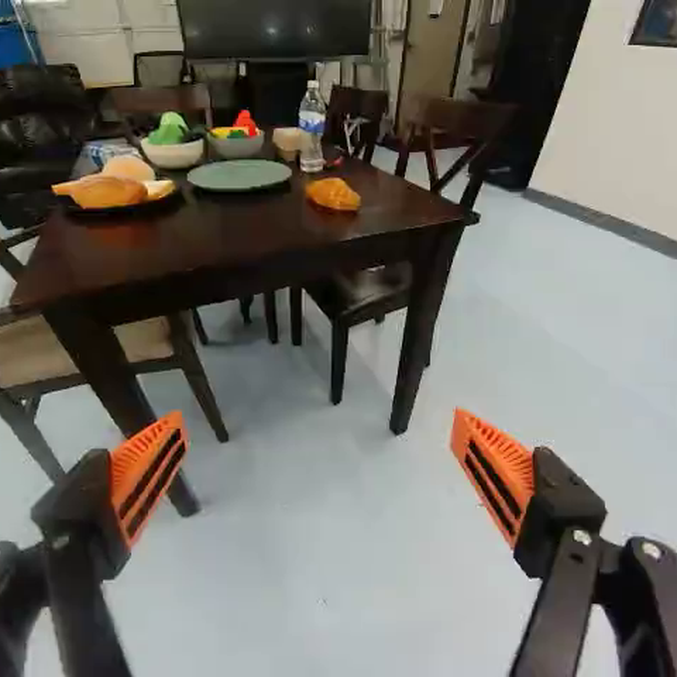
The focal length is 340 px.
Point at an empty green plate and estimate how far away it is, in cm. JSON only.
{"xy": [239, 177], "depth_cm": 83.5}
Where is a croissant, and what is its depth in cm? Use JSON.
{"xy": [333, 193], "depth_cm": 66.3}
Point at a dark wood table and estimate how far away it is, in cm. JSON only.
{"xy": [257, 254], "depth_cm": 53.6}
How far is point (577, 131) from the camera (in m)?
2.47
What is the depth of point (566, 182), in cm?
266.1
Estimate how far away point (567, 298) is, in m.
1.75
